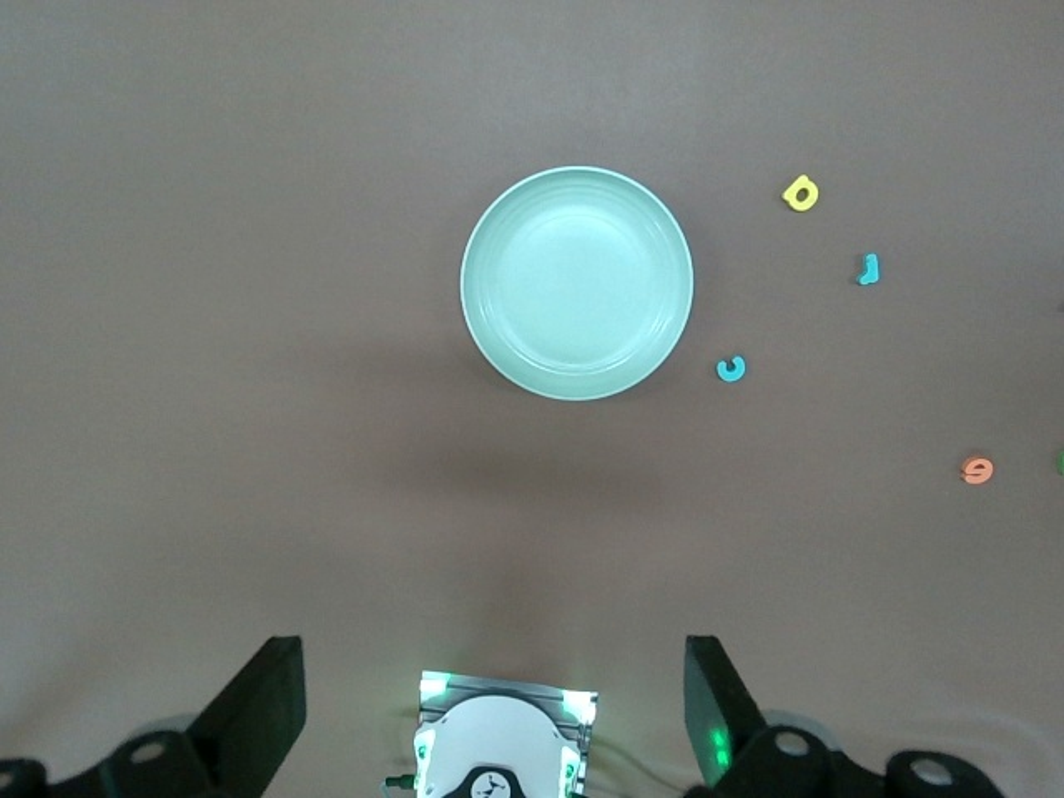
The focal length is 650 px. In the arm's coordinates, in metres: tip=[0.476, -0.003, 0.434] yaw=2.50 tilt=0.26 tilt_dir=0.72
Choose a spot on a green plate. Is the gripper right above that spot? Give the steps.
Green plate: at (576, 283)
Going straight down, the gripper lands at: (550, 314)
Offset right in the image ≈ 0.022 m
Offset up in the image ≈ 0.027 m
Image right, in the arm's axes = (cos(yaw), sin(yaw)) = (cos(2.50), sin(2.50)) = (-0.801, 0.598)
Image up, in the arm's axes = (-sin(yaw), cos(yaw)) = (-0.598, -0.801)
Move = offset right × image right + offset up × image up = 0.022 × (-0.801, 0.598) + 0.027 × (-0.598, -0.801) = (-0.034, -0.008) m
Goal = tip + move = (0.476, -0.003) + (-0.034, -0.008) = (0.442, -0.011) m
Length of the move = √((-0.034)² + (-0.008)²) = 0.035 m
Lined up (within 0.02 m)? 0.035 ≥ 0.02, so no
